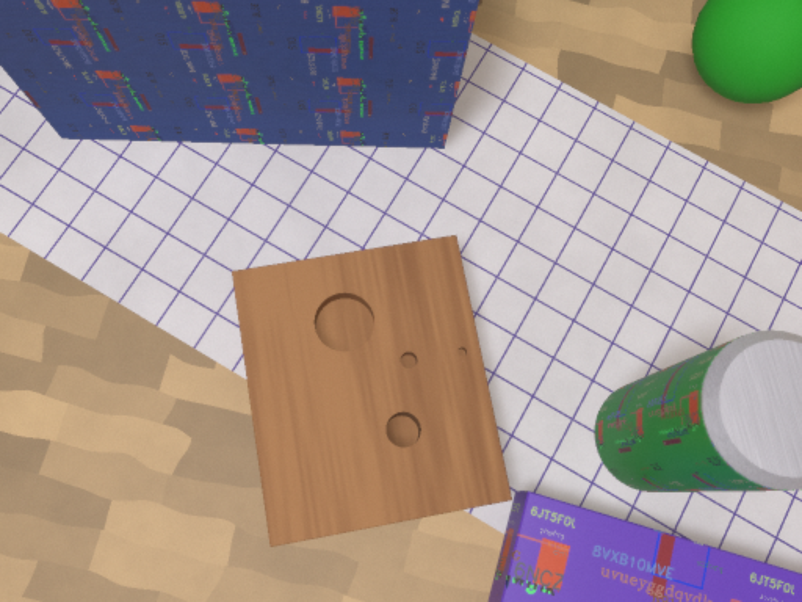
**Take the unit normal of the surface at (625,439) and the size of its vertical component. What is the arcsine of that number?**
Approximately 0°

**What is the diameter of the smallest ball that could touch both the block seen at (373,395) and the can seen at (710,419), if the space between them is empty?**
Approximately 5.1 cm

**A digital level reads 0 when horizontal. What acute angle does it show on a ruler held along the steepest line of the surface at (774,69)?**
Approximately 61°

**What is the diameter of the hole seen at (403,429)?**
Approximately 1.6 cm

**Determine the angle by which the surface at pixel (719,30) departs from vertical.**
Approximately 26°

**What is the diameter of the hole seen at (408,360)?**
Approximately 0.8 cm

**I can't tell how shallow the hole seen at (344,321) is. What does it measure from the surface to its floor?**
Approximately 1.1 cm

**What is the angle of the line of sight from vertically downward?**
Approximately 14°

